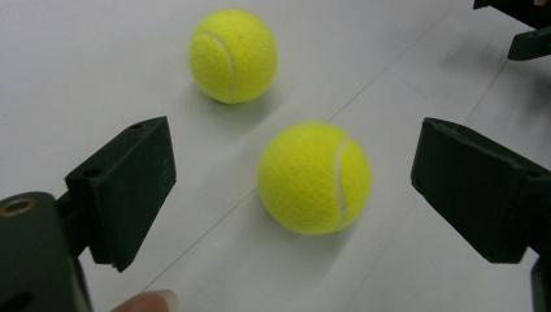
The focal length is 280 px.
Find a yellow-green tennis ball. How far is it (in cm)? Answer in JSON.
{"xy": [231, 55], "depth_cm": 18.2}
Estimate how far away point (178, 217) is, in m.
0.18
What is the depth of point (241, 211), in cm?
18.7
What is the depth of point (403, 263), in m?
0.19
